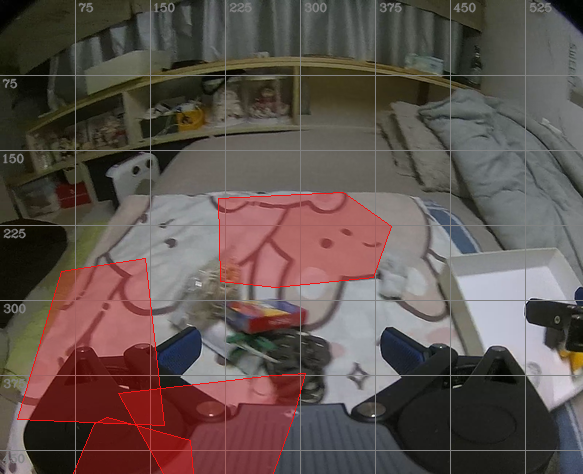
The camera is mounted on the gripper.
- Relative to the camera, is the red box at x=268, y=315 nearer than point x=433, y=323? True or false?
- true
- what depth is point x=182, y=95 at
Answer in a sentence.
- It's about 1.023 m away.
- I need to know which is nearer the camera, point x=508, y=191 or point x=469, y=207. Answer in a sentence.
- Point x=508, y=191 is in front.
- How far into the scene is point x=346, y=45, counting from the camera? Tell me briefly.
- Depth: 0.951 m.
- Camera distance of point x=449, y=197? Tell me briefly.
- Depth: 0.680 m.
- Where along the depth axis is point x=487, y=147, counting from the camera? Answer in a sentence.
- That's 0.558 m.
